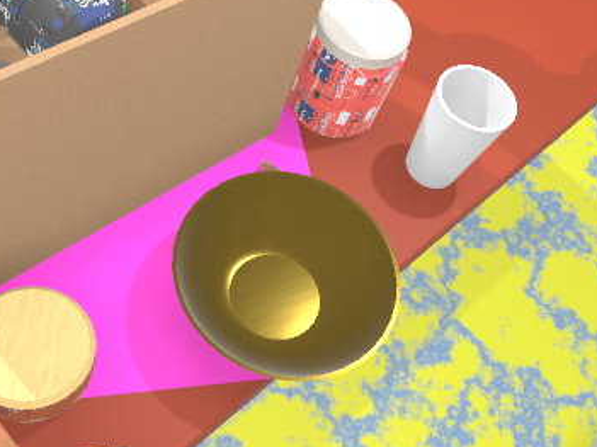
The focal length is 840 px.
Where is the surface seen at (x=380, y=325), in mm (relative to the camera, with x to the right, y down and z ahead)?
(57, 72, 601)

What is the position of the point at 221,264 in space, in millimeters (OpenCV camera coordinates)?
(-58, 31, 633)

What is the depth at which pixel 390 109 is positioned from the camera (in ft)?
2.50

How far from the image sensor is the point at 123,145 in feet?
1.81

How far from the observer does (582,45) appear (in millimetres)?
868

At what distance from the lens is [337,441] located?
4.048 feet

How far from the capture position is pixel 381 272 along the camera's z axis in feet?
2.06

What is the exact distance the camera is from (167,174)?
0.64m

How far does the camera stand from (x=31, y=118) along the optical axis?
455mm

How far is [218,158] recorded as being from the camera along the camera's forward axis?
2.228 feet

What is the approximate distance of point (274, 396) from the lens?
1244 mm

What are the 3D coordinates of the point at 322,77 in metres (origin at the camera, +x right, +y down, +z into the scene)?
(0.019, -0.116, 0.668)
